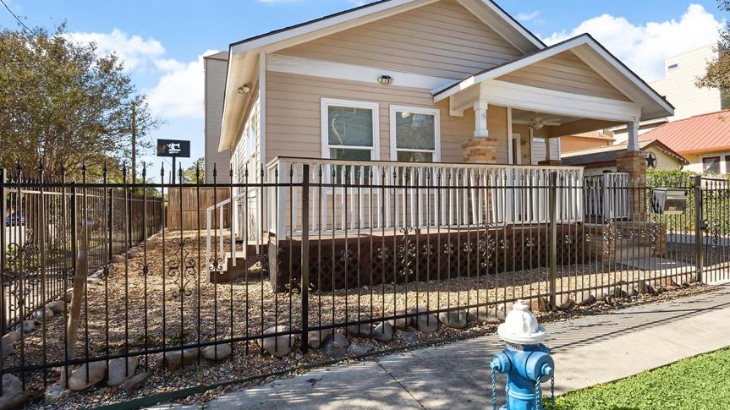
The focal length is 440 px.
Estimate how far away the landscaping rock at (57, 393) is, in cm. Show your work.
Edge pixels: (44, 399), (70, 390)
Actual span: about 21.7 cm
Span in pixels = sqrt((70 - 44)^2 + (399 - 390)^2) = 28 px
Depth = focal length * actual span / span in pixels = 440 * 21.7 / 28 = 341.0 cm
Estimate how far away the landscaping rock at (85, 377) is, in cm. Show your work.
Edge pixels: (67, 384), (106, 367)
Actual span: about 35.4 cm
Span in pixels = sqrt((106 - 67)^2 + (384 - 367)^2) = 43 px
Depth = focal length * actual span / span in pixels = 440 * 35.4 / 43 = 362.2 cm
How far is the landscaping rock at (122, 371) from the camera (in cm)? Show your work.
Edge pixels: (107, 367), (137, 367)
Actual span: about 25.3 cm
Span in pixels = 137 - 107 = 30 px
Depth = focal length * actual span / span in pixels = 440 * 25.3 / 30 = 371.1 cm
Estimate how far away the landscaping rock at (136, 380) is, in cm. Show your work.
Edge pixels: (121, 389), (149, 374)
Actual span: about 27.1 cm
Span in pixels = sqrt((149 - 121)^2 + (389 - 374)^2) = 32 px
Depth = focal length * actual span / span in pixels = 440 * 27.1 / 32 = 372.6 cm
